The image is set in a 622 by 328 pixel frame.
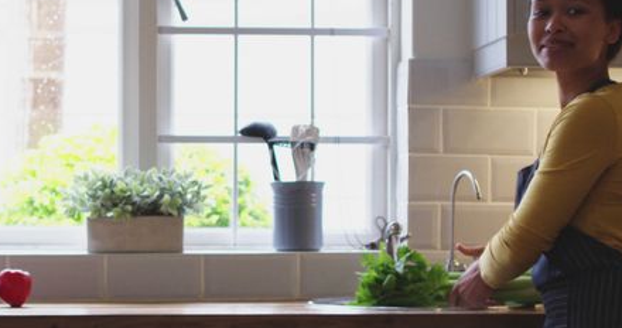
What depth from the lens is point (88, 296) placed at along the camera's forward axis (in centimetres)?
358

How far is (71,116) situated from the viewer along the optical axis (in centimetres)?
385

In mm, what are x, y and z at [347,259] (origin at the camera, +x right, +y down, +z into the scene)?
(92, 245, 3680)

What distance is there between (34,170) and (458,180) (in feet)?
3.72

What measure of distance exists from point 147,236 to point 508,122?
981mm

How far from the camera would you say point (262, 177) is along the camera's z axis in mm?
3867

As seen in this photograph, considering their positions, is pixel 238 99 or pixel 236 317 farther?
pixel 238 99

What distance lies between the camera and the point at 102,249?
3.59 meters

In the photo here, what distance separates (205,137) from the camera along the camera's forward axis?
151 inches

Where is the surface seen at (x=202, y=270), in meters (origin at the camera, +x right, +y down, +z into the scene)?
(-0.28, 0.27, 3.63)

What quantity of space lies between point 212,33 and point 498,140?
814mm

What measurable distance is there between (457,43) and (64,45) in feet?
3.46

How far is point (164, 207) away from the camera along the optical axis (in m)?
3.60

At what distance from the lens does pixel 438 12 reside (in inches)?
148

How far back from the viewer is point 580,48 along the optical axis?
9.47 feet

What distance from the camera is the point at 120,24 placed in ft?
12.7

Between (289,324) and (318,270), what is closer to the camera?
(289,324)

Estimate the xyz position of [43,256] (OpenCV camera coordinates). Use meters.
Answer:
(-0.67, 0.23, 3.55)

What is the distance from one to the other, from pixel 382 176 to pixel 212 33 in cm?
60

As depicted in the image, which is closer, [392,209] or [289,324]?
[289,324]

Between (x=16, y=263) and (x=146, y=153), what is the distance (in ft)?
1.59
